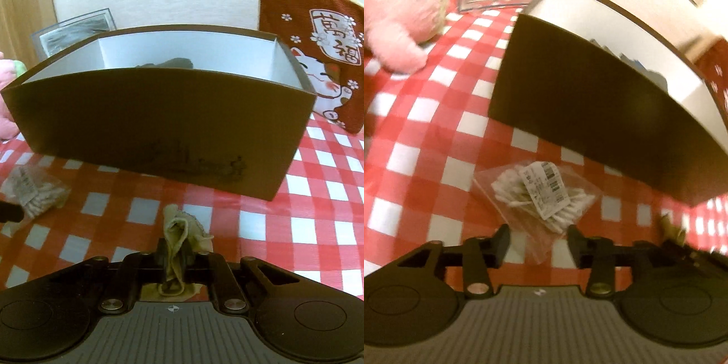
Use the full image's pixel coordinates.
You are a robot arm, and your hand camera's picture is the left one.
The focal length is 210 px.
range to the beige sock seen at (175, 246): 11.3 cm
farther object (the box seen at (156, 126) | the surface at (209, 193)): The surface at (209, 193)
shallower of the surface at (219, 106) and the surface at (128, 133): The surface at (219, 106)
distance camera to the surface at (0, 238): 17.4 cm
viewer distance to the surface at (330, 112): 27.5 cm
